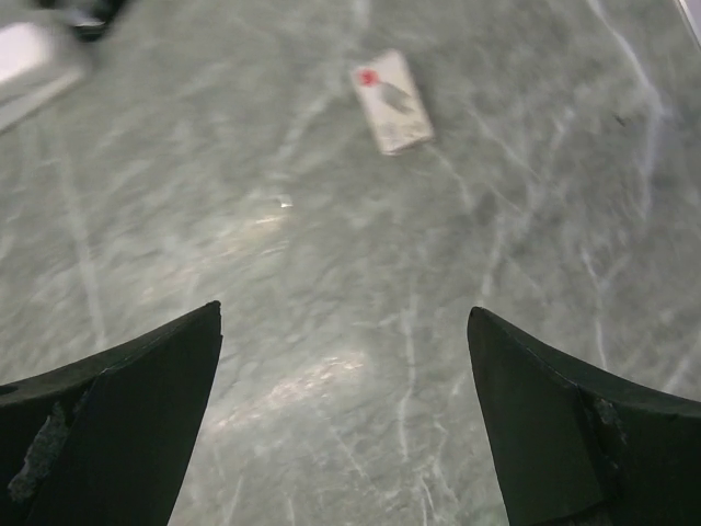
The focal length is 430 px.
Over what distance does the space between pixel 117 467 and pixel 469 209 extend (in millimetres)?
237

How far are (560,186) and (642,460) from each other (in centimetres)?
24.0

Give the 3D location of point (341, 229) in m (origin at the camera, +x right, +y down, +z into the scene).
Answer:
(-0.012, -0.021, 0.288)

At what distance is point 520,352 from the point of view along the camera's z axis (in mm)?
100

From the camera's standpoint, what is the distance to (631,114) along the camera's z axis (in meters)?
0.258

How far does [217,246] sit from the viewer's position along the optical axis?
0.982 ft

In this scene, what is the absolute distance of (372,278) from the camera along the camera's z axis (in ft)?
0.952

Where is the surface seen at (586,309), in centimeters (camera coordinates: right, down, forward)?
(14.8, 3.1, 27.7)

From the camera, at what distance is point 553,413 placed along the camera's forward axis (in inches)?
3.25

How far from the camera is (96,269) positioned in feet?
1.026

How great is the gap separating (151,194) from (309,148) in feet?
0.383

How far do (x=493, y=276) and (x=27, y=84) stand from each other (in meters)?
0.324

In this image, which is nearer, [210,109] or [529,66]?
[529,66]

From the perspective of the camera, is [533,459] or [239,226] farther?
[239,226]

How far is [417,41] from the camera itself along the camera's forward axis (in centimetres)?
26.6

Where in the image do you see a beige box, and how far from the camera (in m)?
[392,101], 0.257 m

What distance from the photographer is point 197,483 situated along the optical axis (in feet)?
1.081

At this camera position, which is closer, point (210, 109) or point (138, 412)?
point (138, 412)
